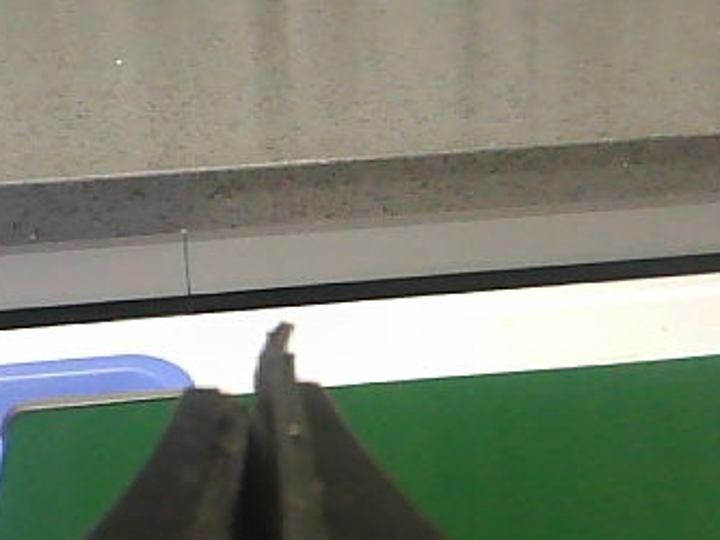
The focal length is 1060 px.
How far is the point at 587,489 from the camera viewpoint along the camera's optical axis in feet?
1.32

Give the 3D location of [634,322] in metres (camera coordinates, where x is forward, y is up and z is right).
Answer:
(0.623, -0.029, 0.154)

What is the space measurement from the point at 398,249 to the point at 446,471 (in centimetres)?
24.0

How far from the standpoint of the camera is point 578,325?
62.1cm

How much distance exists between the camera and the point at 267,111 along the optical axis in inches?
25.79

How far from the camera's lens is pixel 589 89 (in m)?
0.68

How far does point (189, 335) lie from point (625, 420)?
0.877ft

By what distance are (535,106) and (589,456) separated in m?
0.29

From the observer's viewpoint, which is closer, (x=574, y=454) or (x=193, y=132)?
(x=574, y=454)

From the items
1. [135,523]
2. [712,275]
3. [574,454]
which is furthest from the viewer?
[712,275]

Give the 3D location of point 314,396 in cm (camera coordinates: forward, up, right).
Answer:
(11.4, -1.3, -0.5)

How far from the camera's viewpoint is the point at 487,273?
65.2 cm

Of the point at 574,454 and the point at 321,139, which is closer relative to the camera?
the point at 574,454

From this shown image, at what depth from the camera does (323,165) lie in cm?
59.1

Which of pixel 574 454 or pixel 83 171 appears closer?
pixel 574 454

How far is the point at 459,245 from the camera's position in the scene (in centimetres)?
63.5

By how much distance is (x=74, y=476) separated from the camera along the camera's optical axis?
15.90 inches

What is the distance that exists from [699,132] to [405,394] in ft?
0.88

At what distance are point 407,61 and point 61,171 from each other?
0.882 ft

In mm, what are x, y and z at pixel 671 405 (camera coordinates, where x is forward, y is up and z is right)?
(444, -53, 123)

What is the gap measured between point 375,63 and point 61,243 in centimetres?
26.3

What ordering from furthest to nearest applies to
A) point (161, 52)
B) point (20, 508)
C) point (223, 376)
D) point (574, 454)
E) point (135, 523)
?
point (161, 52) > point (223, 376) > point (574, 454) > point (20, 508) > point (135, 523)

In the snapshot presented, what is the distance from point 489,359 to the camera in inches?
23.29
